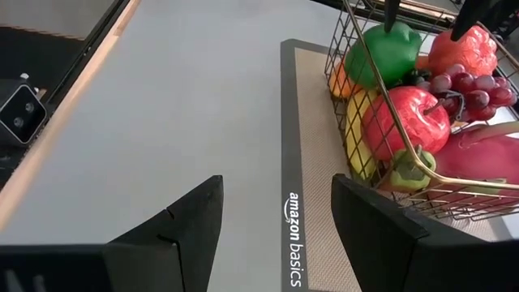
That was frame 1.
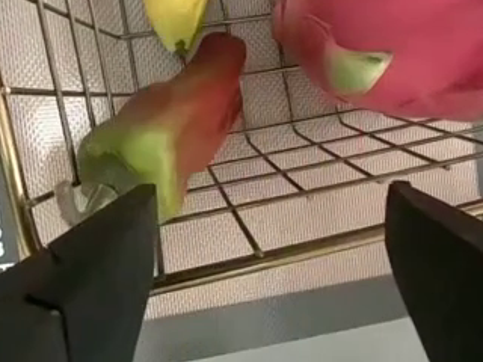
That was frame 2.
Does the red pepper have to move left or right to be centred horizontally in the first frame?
left
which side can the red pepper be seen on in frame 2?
left
